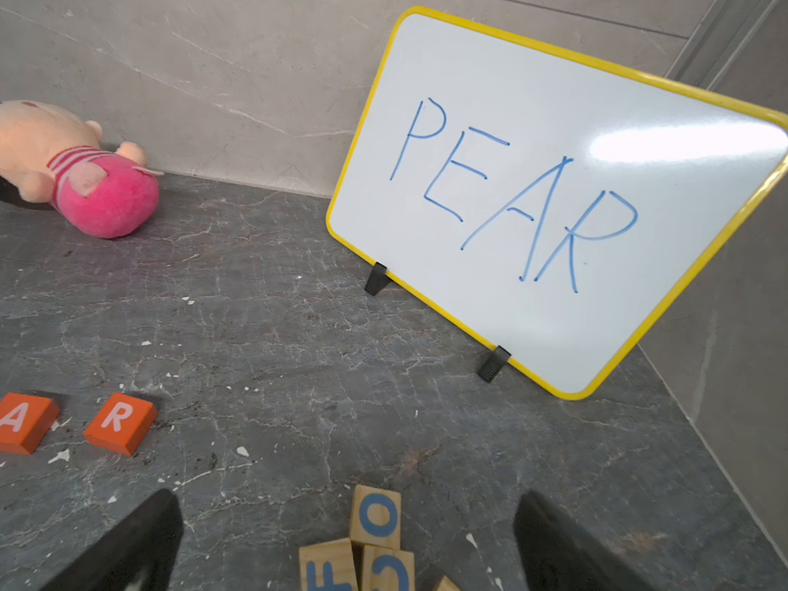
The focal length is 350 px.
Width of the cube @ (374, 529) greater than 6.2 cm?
No.
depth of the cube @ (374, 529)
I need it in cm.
I'd say 20.8 cm.
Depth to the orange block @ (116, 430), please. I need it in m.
The orange block @ (116, 430) sits about 0.223 m away.
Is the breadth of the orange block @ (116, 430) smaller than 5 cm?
Yes.
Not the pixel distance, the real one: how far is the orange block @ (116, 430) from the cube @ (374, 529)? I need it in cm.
Just about 17.3 cm.
